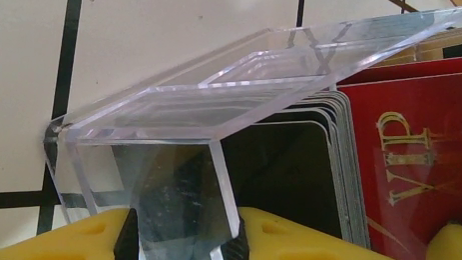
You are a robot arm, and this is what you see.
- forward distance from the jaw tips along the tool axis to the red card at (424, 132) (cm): 1.5
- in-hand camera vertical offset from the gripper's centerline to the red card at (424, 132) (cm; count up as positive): 1.6
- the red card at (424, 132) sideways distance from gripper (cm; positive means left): -6.2
